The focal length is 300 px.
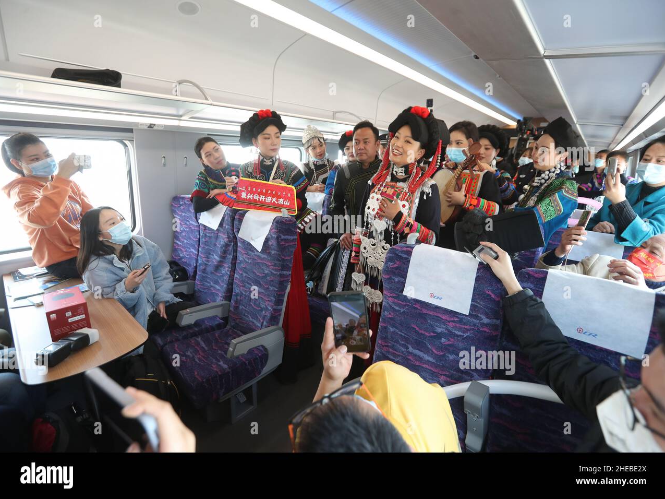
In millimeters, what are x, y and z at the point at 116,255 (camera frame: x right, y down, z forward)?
(-1674, 47, 2336)

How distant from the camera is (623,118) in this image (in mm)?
6882

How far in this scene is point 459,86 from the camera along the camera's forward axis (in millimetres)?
5323

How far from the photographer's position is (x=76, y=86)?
190 centimetres

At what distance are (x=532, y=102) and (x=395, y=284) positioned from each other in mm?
6844

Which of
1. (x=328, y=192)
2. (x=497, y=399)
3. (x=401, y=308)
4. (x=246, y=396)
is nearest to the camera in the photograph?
(x=497, y=399)

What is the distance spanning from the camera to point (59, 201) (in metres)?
2.36

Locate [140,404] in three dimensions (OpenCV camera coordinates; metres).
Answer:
(-0.19, 0.15, 0.30)

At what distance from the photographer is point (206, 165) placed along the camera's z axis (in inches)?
134

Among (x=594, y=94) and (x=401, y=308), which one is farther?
(x=594, y=94)

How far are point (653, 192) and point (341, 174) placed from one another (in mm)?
2321

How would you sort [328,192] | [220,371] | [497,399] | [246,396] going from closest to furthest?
[497,399], [220,371], [246,396], [328,192]

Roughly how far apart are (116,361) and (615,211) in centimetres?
322

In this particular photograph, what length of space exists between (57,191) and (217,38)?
7.32 feet

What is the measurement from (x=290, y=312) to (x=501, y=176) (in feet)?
8.59

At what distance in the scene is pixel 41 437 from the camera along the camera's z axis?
1409 millimetres

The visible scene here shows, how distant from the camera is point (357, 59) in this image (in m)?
4.27

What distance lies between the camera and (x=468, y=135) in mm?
2973

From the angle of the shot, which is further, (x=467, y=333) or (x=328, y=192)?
(x=328, y=192)

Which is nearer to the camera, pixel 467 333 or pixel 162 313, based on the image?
pixel 467 333

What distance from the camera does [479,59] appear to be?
3974 mm

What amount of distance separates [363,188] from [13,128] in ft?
10.4

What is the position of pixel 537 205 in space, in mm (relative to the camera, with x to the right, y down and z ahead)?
(1457, -313, 2139)
